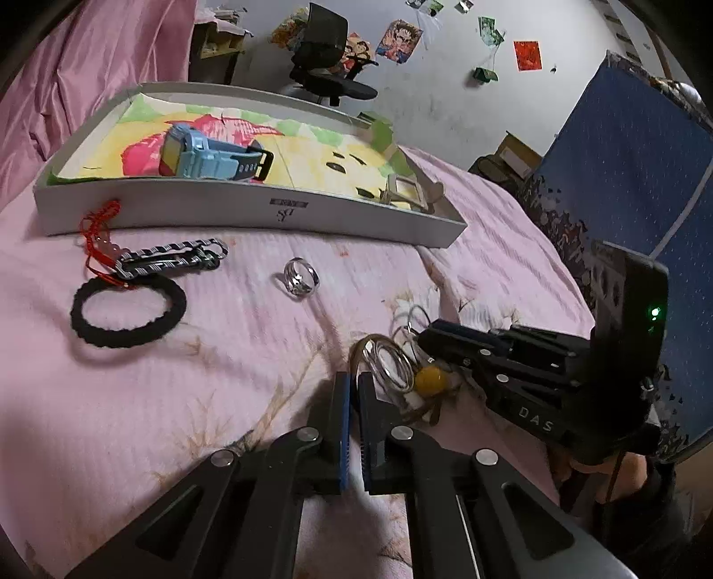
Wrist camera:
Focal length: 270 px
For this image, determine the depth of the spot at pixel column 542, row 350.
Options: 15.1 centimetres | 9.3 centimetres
15.1 centimetres
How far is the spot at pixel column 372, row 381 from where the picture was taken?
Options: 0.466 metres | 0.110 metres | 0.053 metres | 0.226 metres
0.110 metres
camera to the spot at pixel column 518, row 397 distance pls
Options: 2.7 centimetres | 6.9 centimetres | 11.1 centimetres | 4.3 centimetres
11.1 centimetres
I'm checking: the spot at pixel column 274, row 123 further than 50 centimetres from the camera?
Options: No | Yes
No
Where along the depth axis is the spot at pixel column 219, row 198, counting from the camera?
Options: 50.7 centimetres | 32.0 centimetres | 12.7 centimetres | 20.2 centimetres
12.7 centimetres
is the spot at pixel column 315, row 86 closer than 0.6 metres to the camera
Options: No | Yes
No
